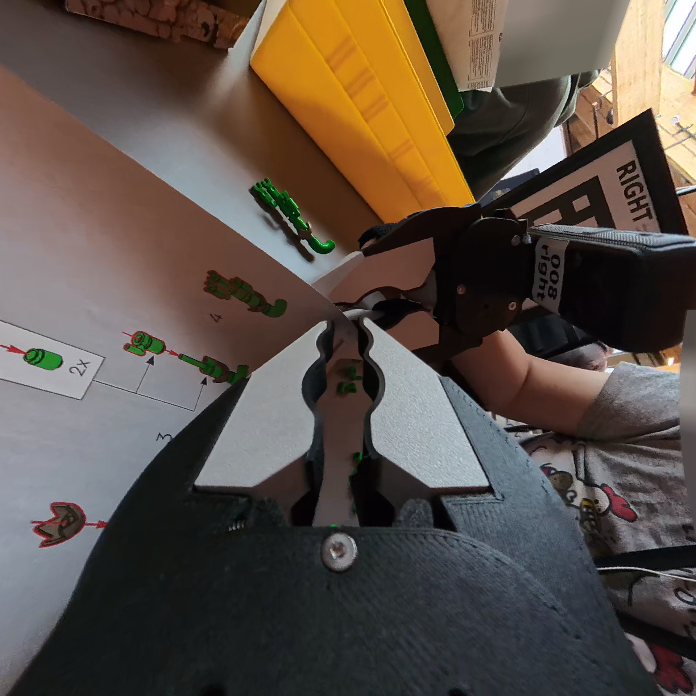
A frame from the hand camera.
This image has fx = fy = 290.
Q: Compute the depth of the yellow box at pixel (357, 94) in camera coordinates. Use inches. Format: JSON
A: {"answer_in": 9.6}
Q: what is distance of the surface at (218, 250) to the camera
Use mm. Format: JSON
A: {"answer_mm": 140}
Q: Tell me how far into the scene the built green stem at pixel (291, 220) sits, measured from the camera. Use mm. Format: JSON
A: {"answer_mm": 210}
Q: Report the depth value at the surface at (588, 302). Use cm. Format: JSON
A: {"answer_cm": 13.2}
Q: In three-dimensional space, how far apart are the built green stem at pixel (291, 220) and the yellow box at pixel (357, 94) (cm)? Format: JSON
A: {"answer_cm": 13.5}
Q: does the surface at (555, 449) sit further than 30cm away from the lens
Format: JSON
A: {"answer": true}
